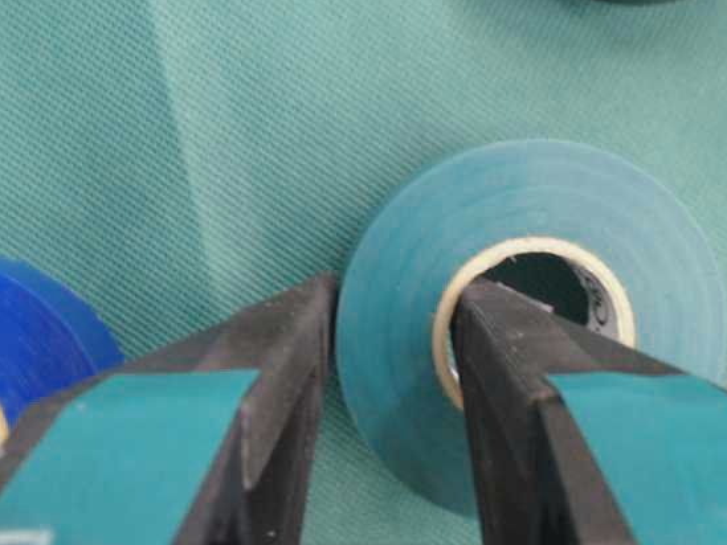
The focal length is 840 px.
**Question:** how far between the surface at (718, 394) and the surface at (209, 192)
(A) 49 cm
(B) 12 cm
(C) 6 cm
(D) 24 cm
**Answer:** B

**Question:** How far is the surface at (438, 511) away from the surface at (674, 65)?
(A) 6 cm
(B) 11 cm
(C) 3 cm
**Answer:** B

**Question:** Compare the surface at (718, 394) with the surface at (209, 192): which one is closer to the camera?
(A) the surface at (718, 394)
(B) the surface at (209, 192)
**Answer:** A

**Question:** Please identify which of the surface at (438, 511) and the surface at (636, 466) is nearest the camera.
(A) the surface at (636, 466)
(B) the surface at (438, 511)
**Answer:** A

